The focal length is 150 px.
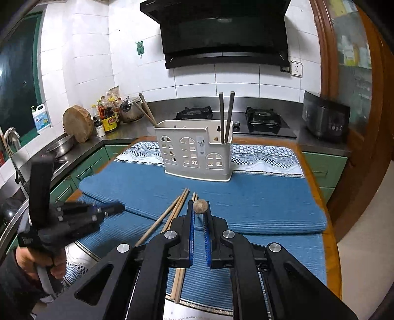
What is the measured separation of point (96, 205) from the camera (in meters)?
0.20

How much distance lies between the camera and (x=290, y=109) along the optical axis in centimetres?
91.8

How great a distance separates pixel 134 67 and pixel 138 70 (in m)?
0.07

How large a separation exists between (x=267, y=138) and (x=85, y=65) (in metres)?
1.46

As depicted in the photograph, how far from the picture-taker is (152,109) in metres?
1.23

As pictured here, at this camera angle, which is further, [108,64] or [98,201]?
[108,64]

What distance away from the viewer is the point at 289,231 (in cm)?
22.9

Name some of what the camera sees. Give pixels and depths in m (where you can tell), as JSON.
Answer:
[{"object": "wooden chopstick seen end-on", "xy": [201, 206], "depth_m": 0.108}, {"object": "rice cooker", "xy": [324, 121]}, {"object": "stove", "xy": [231, 118]}]

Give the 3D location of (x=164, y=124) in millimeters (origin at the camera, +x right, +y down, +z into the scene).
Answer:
(-89, -121, 409)

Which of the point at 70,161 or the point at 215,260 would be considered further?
the point at 70,161

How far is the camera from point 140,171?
0.47m

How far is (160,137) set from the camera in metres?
0.38

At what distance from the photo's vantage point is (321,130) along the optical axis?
1.879 feet

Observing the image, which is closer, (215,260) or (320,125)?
(215,260)

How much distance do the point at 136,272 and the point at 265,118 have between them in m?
0.91

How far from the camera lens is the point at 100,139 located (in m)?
0.91

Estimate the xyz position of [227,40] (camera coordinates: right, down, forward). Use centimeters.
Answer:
(20.8, -83.9, 72.2)

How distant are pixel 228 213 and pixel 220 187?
0.279ft
